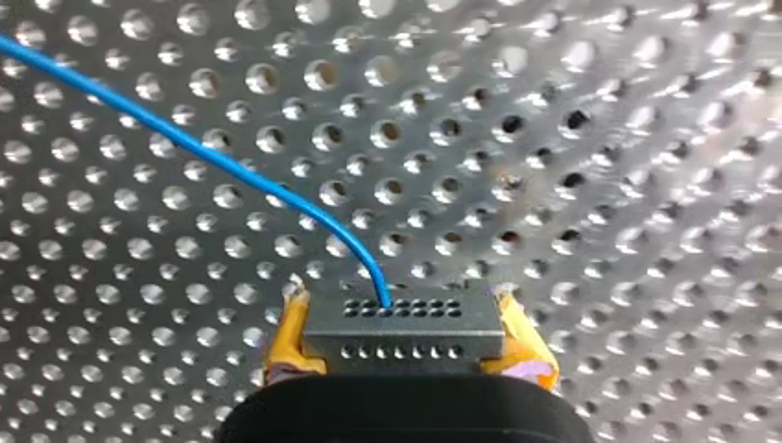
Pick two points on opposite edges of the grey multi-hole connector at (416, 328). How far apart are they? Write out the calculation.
Actual span ≈ 4.0 cm
Edges: (304, 330), (500, 327)
Apparent span = sqrt((500 - 304)^2 + (330 - 327)^2) = 196 px
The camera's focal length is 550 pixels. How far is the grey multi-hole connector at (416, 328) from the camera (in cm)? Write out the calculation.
Depth = focal length * actual span / apparent span = 550 * 4.0 / 196 = 11.2 cm
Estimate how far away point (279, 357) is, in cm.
11.6
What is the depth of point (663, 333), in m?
0.20
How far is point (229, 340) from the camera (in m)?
0.23
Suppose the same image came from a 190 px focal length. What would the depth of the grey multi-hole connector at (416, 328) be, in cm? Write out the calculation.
Depth = focal length * actual span / apparent span = 190 * 4.0 / 196 = 3.9 cm
